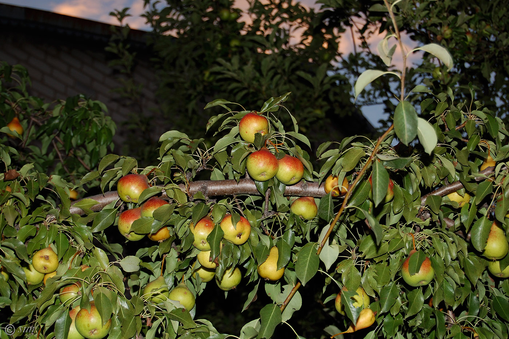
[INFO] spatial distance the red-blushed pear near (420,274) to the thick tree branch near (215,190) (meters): 0.431
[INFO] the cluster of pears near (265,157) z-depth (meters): 1.103
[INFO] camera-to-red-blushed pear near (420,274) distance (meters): 1.089
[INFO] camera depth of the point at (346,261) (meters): 1.137
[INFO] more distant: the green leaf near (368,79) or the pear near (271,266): pear
